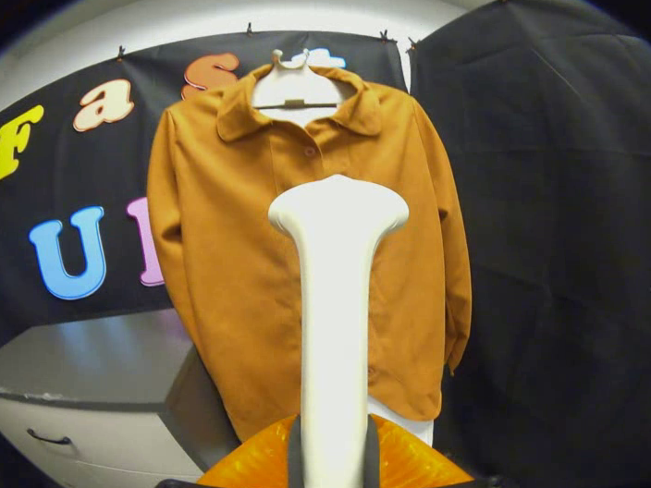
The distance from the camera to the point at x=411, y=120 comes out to 17.3 inches.
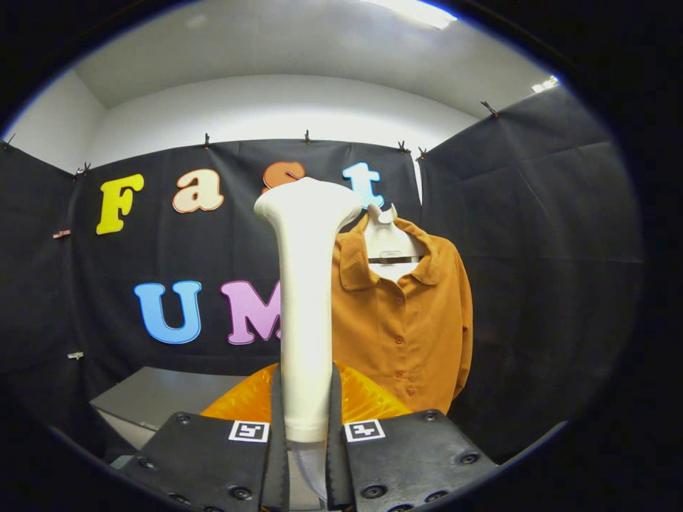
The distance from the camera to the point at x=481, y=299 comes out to 33.2 inches.
